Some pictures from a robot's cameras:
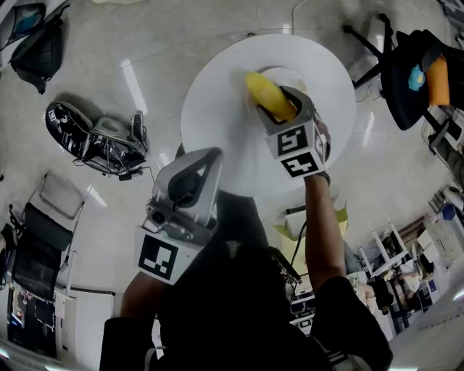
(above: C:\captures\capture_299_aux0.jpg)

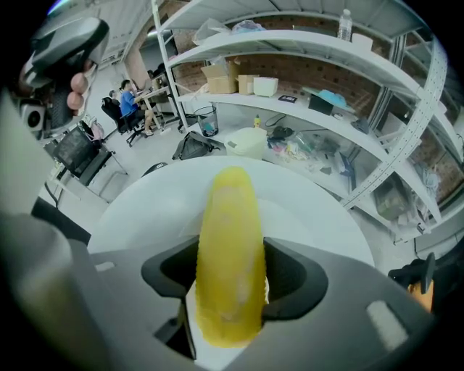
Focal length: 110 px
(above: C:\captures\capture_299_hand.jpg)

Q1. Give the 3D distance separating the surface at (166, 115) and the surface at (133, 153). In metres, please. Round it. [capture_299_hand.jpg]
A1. 1.6

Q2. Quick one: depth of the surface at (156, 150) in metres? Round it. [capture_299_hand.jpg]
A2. 1.4

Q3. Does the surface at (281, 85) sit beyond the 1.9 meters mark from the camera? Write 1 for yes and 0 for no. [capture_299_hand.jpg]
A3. 0

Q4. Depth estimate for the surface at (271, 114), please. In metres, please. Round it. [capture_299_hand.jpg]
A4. 1.1

